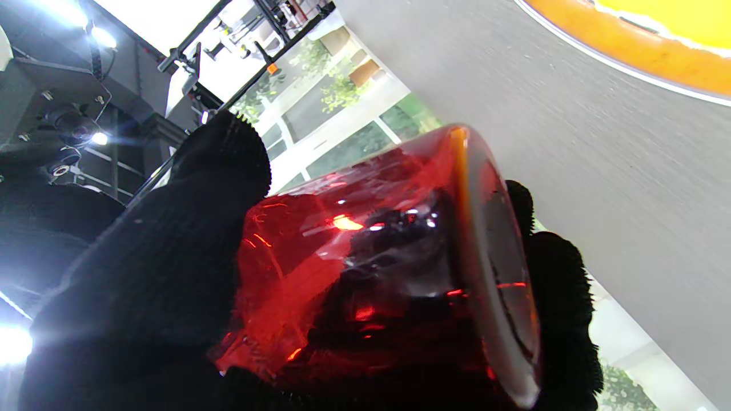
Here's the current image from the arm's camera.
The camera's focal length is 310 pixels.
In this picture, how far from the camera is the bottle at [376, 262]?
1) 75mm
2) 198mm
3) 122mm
1
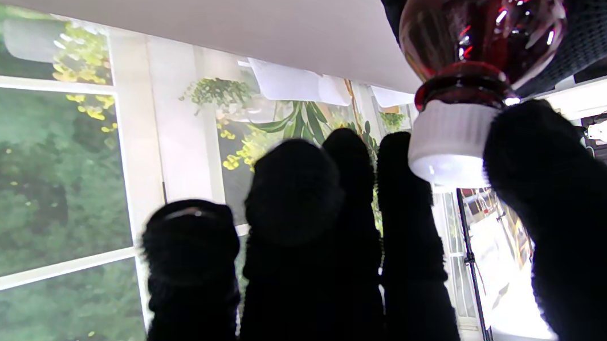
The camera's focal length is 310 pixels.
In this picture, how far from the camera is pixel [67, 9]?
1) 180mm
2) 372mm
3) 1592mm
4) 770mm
2
